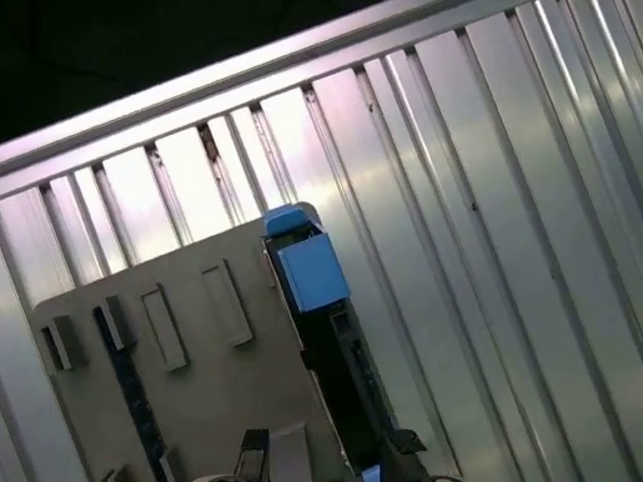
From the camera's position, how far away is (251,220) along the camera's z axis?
1.151 ft

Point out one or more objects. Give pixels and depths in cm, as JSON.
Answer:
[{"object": "disk", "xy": [311, 267], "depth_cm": 19.2}]

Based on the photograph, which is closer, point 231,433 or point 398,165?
point 231,433

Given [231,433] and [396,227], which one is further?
[396,227]

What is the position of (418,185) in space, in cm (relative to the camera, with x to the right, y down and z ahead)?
(7.0, -4.0, 36.4)

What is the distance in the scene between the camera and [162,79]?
1203mm

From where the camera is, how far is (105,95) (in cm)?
119.1

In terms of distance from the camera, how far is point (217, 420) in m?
0.333

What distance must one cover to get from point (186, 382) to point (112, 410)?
5.4 cm

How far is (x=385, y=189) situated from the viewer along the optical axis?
0.362 metres

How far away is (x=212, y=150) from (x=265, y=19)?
0.986m

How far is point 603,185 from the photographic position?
37.4 centimetres

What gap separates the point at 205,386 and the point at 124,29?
1.139 metres

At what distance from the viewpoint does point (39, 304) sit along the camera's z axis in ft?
1.087

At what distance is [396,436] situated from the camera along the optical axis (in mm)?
151

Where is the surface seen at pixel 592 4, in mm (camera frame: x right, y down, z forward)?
(201, -176, 383)

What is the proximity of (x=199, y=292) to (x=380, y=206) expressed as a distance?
142mm

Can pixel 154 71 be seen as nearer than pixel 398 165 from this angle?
No
